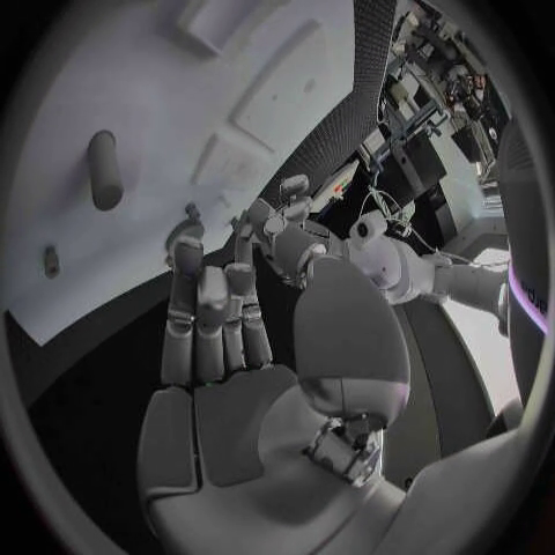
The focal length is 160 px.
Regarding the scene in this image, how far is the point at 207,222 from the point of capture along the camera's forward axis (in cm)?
23.8

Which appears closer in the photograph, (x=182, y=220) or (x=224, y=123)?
(x=224, y=123)

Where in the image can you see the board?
[150, 69]

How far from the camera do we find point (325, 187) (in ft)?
3.554

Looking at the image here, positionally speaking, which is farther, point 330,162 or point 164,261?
point 330,162

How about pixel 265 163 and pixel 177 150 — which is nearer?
pixel 177 150

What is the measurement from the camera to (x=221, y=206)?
0.758 feet

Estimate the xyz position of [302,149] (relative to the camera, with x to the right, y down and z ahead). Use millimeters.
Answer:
(55, -193, 256)

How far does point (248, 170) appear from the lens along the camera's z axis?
0.195 meters

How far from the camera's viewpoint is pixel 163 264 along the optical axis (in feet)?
0.718

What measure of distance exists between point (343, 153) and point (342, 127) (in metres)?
0.177

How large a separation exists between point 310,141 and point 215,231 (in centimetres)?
22.9

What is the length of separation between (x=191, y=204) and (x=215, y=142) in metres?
0.073

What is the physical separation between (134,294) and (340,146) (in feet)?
1.791

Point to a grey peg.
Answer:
(102, 168)

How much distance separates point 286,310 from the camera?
1.184m

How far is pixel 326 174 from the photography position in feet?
1.600

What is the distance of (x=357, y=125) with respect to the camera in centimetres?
29.6

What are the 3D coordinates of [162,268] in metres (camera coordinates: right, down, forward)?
(-0.187, -0.011, 0.225)
